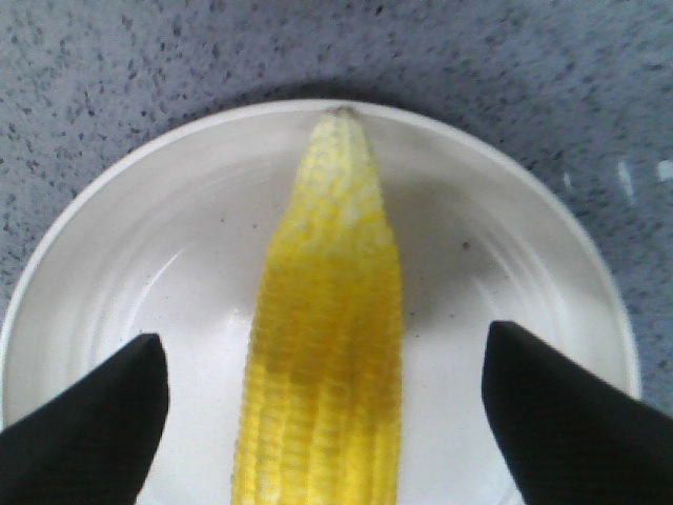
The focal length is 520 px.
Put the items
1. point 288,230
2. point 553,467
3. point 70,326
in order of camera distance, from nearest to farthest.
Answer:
point 553,467 < point 288,230 < point 70,326

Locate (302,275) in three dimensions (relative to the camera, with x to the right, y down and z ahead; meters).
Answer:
(-0.006, 0.012, 0.135)

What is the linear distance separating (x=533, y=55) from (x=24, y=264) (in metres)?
0.19

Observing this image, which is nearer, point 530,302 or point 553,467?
point 553,467

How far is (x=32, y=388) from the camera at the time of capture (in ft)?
0.56

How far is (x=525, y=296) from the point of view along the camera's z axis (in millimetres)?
172

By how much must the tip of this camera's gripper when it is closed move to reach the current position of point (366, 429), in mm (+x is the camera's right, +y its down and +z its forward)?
(10, 21, 14)

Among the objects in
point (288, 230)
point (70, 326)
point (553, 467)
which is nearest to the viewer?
point (553, 467)

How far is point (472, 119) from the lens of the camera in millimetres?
174

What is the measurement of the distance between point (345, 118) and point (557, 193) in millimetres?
83

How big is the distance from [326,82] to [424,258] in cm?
6.6

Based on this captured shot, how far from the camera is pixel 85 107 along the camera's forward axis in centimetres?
17.5

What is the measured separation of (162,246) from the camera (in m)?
0.17

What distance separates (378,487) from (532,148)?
0.382 ft

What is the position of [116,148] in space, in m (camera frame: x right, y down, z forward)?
(-0.071, -0.027, 0.177)

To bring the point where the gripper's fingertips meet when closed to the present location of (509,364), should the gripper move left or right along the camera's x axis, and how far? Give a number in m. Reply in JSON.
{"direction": "right", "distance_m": 0.037}

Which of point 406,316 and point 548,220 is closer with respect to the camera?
point 548,220

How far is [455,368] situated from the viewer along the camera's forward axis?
0.18 m

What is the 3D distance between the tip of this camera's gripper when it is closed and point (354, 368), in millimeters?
15

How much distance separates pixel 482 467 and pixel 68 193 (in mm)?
174

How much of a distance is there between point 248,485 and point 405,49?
137 mm

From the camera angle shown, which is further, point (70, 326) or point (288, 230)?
point (70, 326)

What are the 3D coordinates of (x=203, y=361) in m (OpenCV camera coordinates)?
(-0.043, 0.046, 0.183)

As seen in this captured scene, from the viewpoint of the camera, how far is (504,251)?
6.65 inches

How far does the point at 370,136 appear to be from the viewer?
6.03 inches

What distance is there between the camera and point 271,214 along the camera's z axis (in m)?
0.17

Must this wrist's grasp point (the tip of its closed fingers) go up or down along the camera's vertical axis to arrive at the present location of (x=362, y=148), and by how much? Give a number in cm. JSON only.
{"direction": "up", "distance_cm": 5.2}
